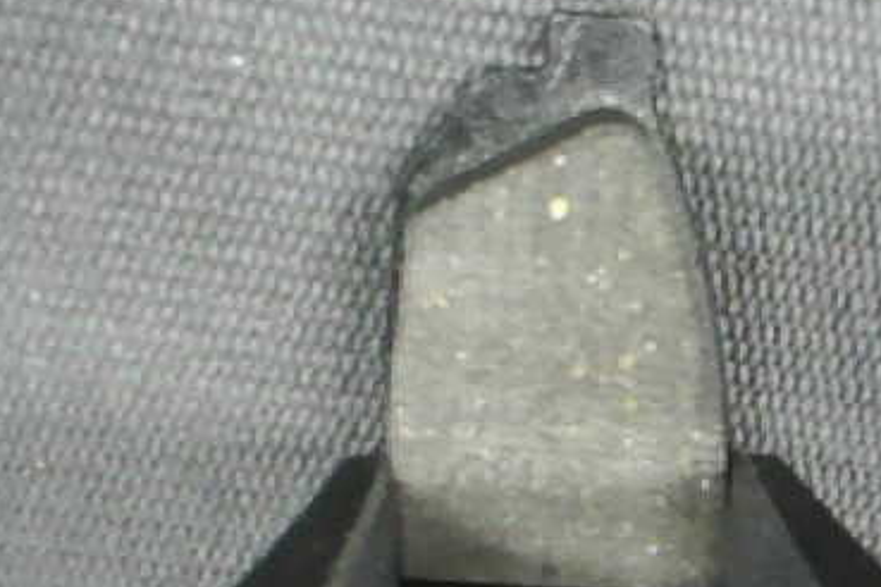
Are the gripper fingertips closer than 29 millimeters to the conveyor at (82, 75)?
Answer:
nope
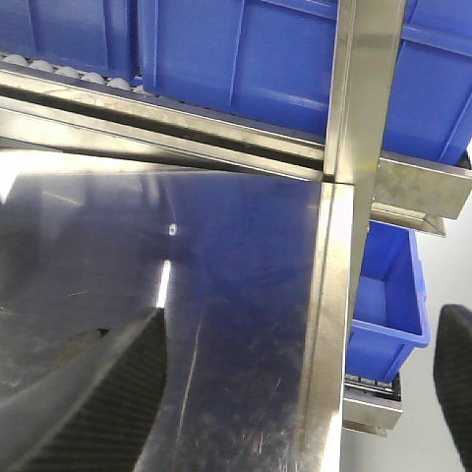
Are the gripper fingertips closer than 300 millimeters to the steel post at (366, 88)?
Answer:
nope
